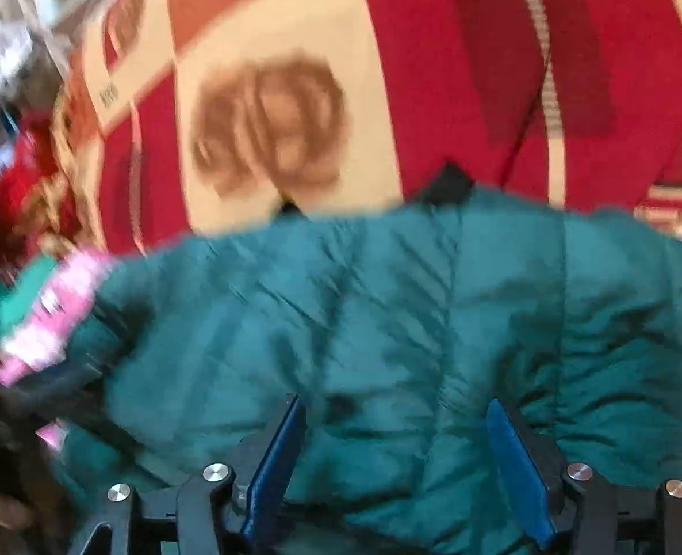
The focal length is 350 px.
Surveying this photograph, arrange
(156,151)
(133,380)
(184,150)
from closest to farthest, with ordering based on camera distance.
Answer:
(133,380) → (184,150) → (156,151)

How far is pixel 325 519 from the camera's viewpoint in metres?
0.122

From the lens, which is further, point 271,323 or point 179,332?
point 179,332

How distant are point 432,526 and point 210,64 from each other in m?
0.441

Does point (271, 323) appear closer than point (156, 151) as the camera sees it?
Yes

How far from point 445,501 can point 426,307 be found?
0.078 meters

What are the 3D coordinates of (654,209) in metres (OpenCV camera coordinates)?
(0.224, -0.057, 0.180)

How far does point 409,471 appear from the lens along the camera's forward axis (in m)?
0.117

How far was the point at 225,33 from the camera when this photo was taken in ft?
1.011

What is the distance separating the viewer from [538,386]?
0.112 m

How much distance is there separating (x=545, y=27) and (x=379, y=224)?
0.209 m

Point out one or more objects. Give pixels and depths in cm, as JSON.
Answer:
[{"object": "jacket", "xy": [416, 318], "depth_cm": 14.4}]

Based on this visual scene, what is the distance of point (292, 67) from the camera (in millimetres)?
288

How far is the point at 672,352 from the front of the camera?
89mm

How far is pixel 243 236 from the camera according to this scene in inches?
8.72

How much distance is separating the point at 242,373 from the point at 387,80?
238 mm

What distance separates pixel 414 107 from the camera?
25.1cm

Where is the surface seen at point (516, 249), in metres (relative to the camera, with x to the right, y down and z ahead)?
(0.077, -0.014, 0.144)
